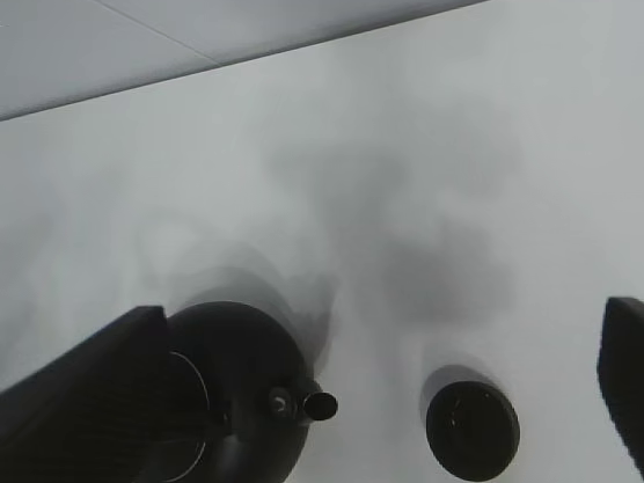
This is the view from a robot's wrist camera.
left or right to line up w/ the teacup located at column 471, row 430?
right
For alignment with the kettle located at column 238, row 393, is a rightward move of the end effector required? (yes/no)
no
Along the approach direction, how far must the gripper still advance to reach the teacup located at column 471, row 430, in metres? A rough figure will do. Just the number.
0.16
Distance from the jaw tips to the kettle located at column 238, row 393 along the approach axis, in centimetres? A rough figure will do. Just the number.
16
